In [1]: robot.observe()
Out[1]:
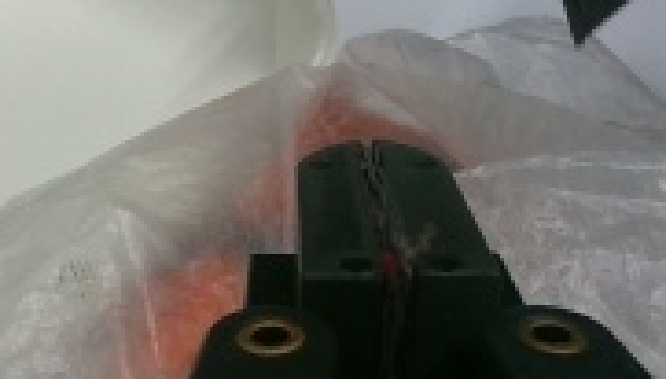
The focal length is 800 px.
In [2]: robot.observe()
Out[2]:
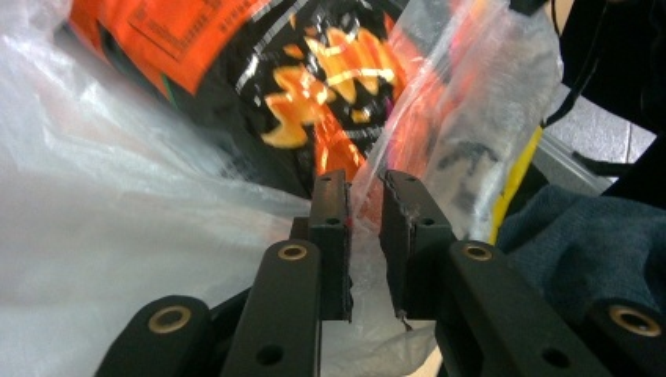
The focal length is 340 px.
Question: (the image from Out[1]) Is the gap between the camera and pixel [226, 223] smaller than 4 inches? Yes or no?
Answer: No

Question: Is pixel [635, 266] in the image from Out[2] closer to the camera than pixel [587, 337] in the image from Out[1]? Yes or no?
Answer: No

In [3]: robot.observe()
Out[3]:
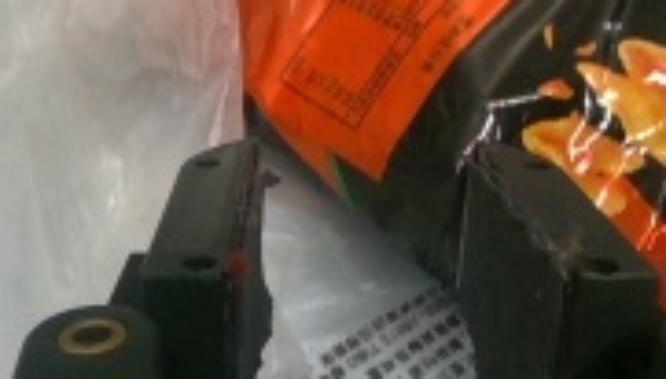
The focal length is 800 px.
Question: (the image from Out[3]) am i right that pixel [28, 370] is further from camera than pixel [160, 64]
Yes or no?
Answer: No

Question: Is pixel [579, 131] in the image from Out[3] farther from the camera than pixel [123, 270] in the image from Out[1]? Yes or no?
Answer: No

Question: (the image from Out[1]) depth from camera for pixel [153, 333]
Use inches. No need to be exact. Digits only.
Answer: 8

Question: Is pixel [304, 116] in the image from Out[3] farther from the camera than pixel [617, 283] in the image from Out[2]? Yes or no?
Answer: No

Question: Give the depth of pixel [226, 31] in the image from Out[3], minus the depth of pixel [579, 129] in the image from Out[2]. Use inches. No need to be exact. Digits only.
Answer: -42

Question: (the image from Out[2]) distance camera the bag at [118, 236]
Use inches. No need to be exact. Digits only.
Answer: 6

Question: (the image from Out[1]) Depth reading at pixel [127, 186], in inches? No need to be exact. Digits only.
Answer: 8

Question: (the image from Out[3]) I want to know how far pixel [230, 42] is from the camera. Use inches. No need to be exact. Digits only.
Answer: 7

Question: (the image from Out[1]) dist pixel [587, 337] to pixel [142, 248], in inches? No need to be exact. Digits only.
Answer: 5

